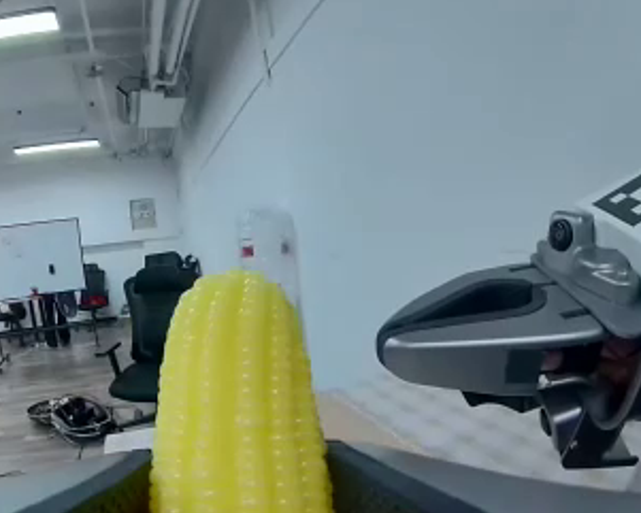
(1) how far away is the spot at pixel <137, 233> from the camera in this shot
(Unit: meters) Round it. Return JSON.
Solution: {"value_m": 4.9}
(2) Work out how far the spot at pixel <126, 141> is from the camera's viewpoint. (Unit: meters) Round it. Return JSON.
Solution: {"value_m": 4.6}
(3) Which would the camera see as farther away: the spot at pixel <441, 265> or the spot at pixel <184, 75>? Return JSON.
Solution: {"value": "spot at pixel <184, 75>"}
